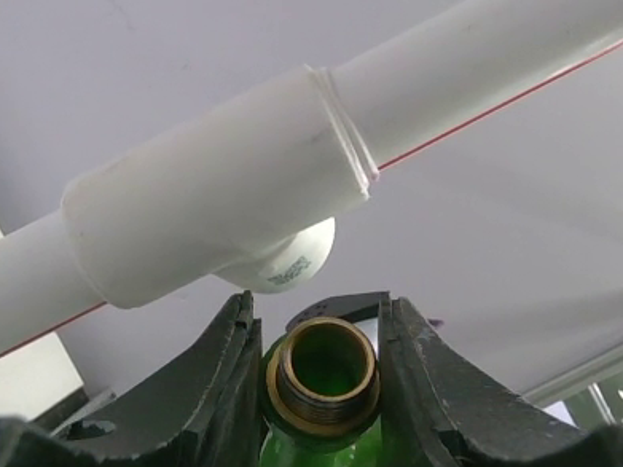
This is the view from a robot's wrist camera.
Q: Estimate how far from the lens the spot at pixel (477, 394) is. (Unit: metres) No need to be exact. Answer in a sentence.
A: From the viewpoint of this photo, the spot at pixel (477, 394) is 0.08 metres away.
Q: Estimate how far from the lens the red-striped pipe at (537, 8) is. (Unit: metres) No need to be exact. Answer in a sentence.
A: From the viewpoint of this photo, the red-striped pipe at (537, 8) is 0.12 metres away.
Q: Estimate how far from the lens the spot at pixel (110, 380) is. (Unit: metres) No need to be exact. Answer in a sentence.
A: From the viewpoint of this photo, the spot at pixel (110, 380) is 0.89 metres away.
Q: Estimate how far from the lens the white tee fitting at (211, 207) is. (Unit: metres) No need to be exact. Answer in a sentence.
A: From the viewpoint of this photo, the white tee fitting at (211, 207) is 0.12 metres away.
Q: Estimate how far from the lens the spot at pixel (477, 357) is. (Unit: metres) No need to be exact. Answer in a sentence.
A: From the viewpoint of this photo, the spot at pixel (477, 357) is 0.84 metres away.
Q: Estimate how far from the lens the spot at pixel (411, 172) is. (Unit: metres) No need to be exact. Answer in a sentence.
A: From the viewpoint of this photo, the spot at pixel (411, 172) is 0.82 metres away.
